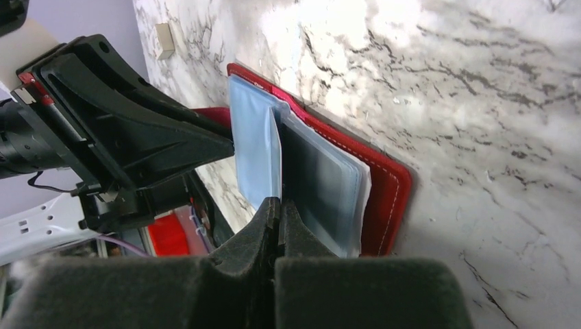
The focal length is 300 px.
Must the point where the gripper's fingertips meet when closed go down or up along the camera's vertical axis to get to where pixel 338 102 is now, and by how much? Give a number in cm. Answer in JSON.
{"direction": "up", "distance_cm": 4.7}

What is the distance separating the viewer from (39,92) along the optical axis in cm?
17.2

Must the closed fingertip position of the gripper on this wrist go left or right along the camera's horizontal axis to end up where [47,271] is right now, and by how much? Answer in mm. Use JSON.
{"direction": "left", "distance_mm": 22}

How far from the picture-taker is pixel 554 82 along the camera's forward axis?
6.7 centimetres

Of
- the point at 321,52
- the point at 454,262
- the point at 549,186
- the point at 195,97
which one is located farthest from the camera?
the point at 195,97

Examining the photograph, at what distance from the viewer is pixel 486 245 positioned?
0.299 feet

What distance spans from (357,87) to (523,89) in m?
0.06

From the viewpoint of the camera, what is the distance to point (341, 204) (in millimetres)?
129

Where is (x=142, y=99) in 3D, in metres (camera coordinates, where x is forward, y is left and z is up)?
(0.214, 0.108, 0.048)

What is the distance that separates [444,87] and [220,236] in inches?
15.15

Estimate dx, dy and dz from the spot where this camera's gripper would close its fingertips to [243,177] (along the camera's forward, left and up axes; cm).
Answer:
(7.9, 3.2, 1.1)

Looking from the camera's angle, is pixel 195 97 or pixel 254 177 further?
pixel 195 97

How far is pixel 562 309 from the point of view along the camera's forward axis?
7.8 cm

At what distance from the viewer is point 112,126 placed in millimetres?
199

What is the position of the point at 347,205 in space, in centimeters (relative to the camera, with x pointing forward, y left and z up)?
(12.5, -2.3, -1.6)

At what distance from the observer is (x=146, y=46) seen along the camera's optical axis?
0.51m

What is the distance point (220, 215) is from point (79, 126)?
226mm

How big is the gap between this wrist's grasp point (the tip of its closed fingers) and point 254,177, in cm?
6.6

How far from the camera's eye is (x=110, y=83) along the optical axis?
8.11 inches

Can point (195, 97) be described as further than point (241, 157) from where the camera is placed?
Yes

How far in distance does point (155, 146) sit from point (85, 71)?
62mm

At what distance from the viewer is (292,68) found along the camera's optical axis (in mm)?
154

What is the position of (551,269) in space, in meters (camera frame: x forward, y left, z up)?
(0.078, -0.069, -0.027)

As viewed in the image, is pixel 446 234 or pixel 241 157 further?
pixel 241 157

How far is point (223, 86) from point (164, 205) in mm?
277

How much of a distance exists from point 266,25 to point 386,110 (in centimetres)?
9.3

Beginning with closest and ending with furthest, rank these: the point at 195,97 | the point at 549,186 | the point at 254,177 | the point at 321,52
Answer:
the point at 549,186, the point at 321,52, the point at 254,177, the point at 195,97
